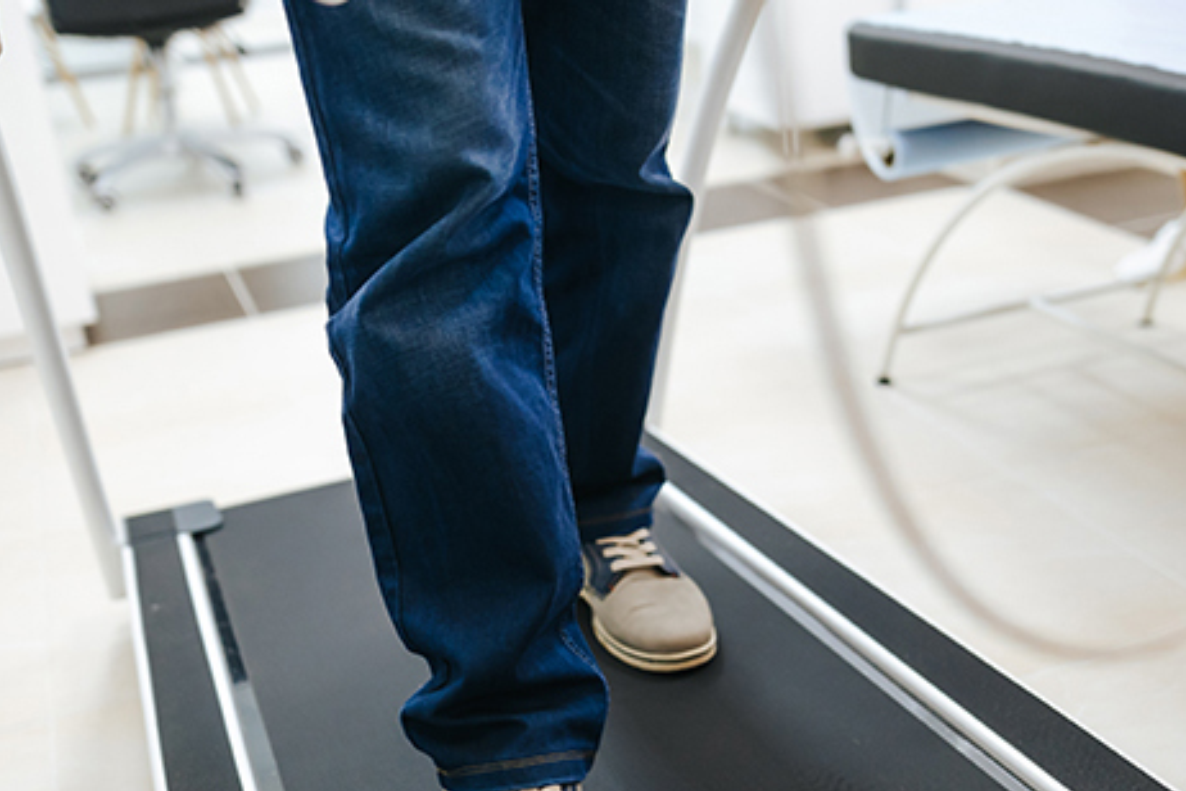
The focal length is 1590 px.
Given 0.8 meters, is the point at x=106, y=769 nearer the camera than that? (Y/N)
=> N.
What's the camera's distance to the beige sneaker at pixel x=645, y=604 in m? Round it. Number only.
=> 1.8
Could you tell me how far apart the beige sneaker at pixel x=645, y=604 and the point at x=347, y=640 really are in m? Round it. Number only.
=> 0.4
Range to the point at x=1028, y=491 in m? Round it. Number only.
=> 2.3
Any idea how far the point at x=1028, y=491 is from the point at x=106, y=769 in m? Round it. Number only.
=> 1.4
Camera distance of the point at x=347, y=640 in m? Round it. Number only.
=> 1.9
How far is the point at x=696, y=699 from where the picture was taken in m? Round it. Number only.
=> 1.7
